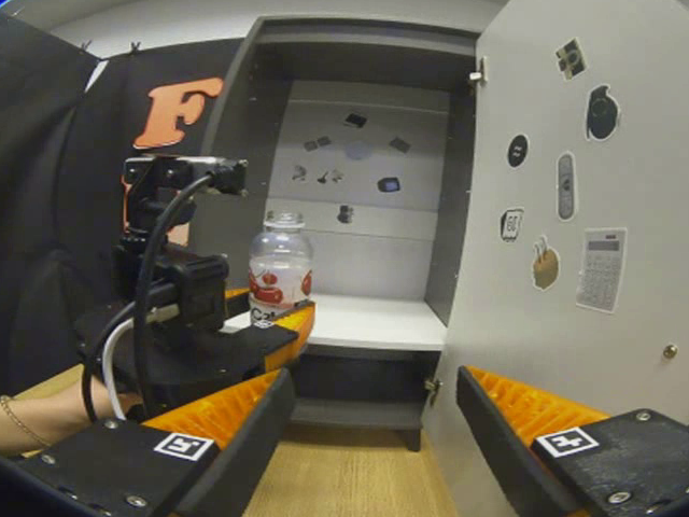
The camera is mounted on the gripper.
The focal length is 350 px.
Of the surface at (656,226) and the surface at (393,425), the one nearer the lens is the surface at (656,226).
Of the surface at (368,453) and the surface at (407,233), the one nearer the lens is the surface at (368,453).
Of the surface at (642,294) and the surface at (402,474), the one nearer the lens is the surface at (642,294).
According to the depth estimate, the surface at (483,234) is 38.5 cm from the camera.
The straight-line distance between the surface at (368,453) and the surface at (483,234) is 46.7 cm.
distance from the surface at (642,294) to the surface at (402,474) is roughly 51.4 cm
